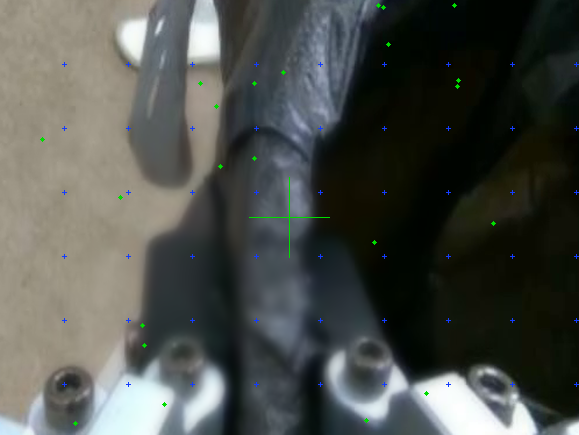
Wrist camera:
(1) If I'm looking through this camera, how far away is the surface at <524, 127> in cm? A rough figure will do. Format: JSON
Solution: {"result_cm": 19}
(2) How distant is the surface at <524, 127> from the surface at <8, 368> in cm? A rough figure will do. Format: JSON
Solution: {"result_cm": 52}
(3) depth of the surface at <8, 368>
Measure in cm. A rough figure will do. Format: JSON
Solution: {"result_cm": 54}
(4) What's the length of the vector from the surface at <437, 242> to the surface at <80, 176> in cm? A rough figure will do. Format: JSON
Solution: {"result_cm": 59}
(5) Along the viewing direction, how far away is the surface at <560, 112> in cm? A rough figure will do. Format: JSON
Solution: {"result_cm": 19}
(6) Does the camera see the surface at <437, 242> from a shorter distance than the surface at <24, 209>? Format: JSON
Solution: {"result": true}
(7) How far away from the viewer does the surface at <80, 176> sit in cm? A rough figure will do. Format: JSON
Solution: {"result_cm": 71}
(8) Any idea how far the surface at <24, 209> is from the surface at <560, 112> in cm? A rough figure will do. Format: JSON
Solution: {"result_cm": 60}
